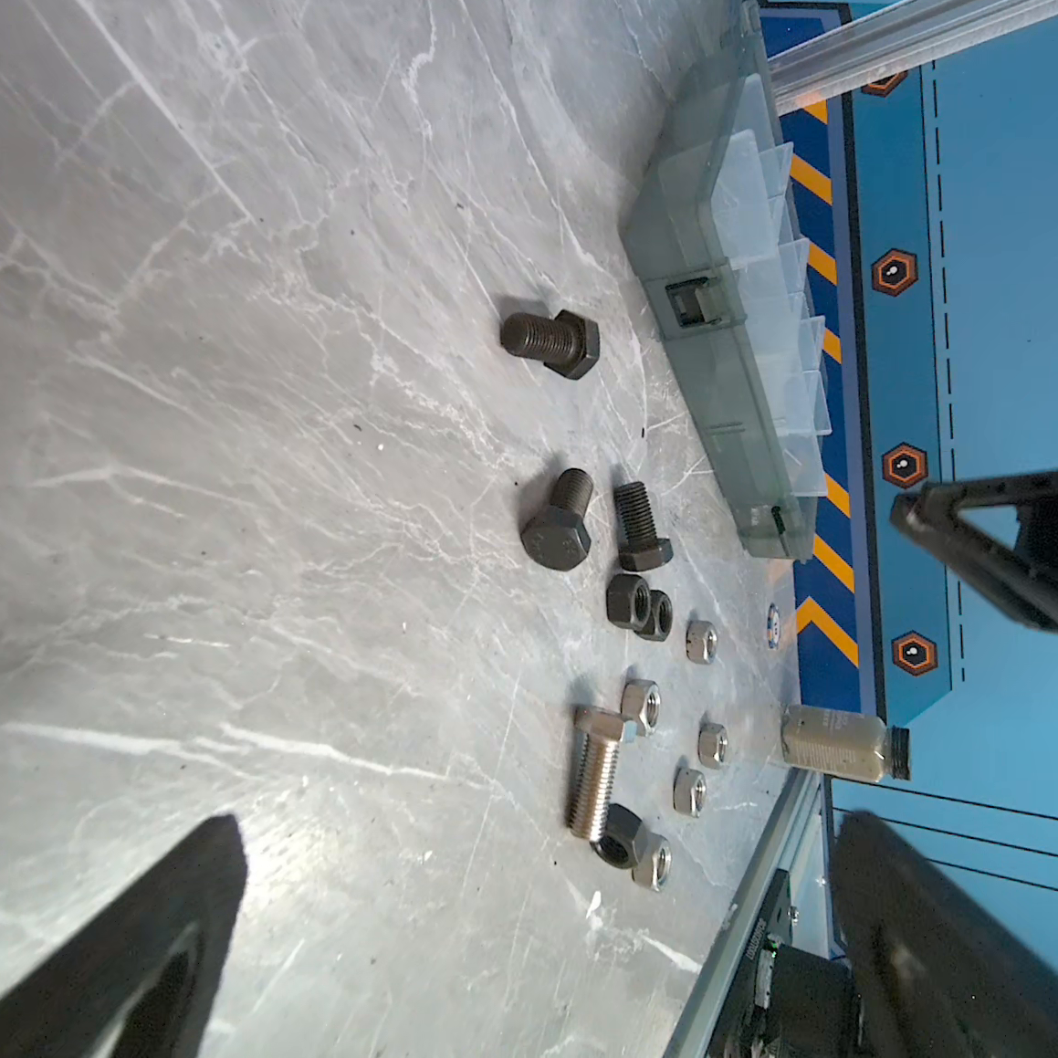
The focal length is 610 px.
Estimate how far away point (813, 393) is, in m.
0.476
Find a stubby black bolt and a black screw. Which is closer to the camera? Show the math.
Stubby black bolt: at (560, 340), depth ≈ 24.2 cm
Black screw: at (645, 549), depth ≈ 30.6 cm
Depths: 24.2 < 30.6
Answer: stubby black bolt
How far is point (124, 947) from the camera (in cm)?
6.8
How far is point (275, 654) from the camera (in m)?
0.155
